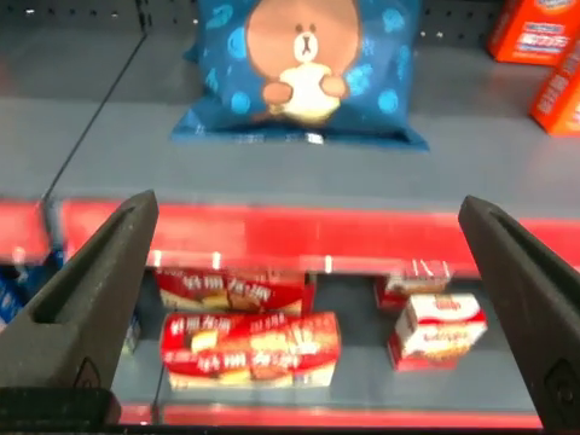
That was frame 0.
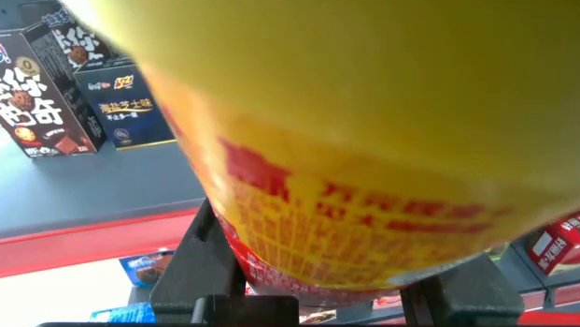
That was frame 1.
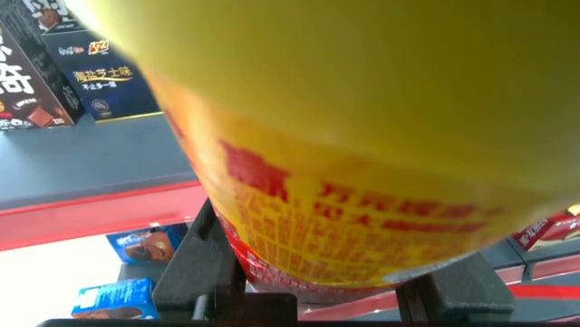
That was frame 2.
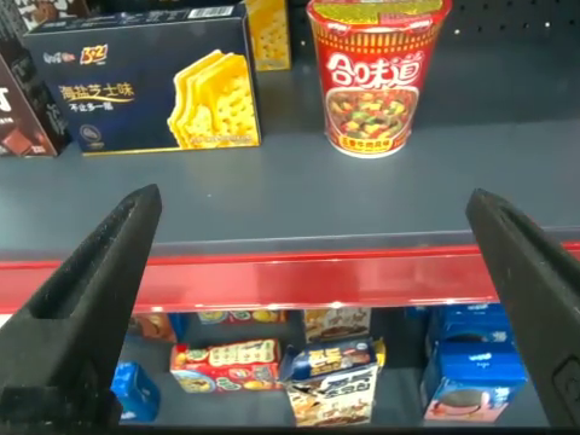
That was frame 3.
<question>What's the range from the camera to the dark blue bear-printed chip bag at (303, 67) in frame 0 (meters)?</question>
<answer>0.293 meters</answer>
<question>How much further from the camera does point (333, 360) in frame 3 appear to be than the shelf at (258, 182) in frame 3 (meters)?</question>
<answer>0.150 meters</answer>
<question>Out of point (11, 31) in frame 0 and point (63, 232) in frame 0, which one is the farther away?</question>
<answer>point (11, 31) in frame 0</answer>
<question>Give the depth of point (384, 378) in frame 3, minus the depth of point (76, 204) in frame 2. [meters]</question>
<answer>0.308 meters</answer>
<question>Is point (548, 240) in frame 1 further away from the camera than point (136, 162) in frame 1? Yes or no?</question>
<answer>yes</answer>
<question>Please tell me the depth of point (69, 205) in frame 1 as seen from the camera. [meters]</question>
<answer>0.314 meters</answer>
